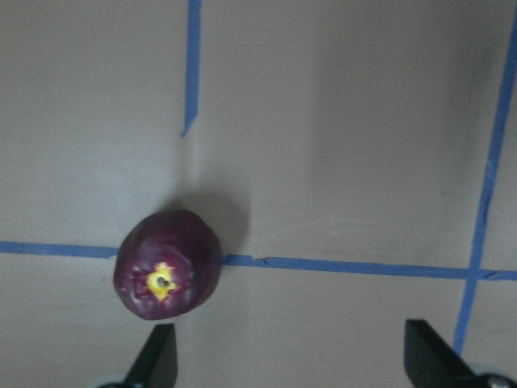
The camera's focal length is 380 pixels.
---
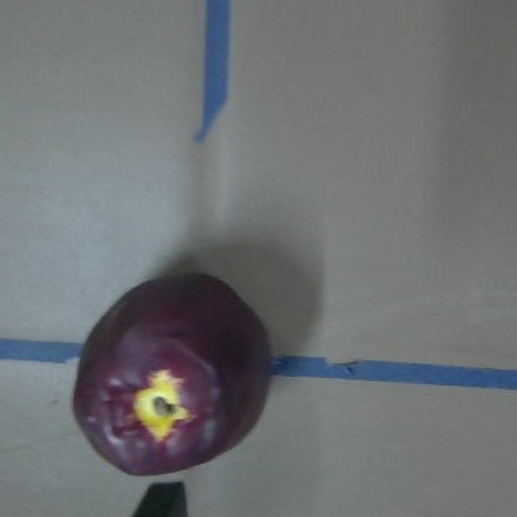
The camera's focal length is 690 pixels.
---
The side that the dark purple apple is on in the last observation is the left.
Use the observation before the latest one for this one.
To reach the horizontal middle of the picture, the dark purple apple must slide right.
